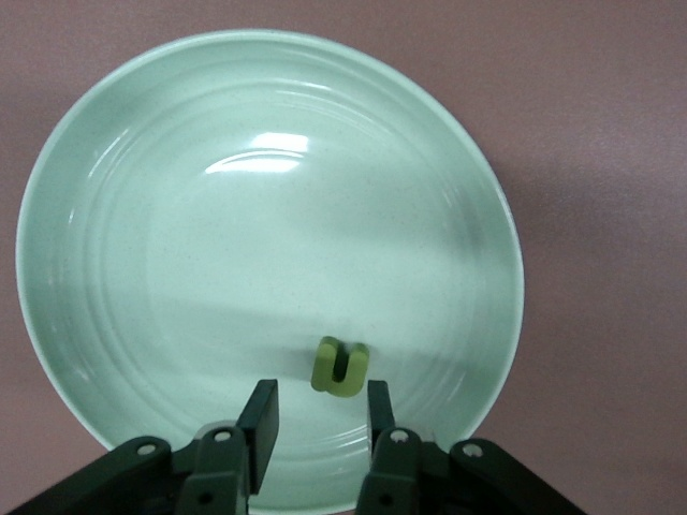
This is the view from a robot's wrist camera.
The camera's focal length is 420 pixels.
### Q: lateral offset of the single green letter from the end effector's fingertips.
Right 0.7 centimetres

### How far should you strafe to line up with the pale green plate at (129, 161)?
Left 7.8 centimetres

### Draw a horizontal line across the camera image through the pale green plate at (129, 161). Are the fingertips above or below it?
Below

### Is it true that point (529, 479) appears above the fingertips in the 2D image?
No

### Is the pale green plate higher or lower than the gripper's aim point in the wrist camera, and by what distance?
Up 10.2 centimetres

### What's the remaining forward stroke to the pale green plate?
Around 1.2 centimetres

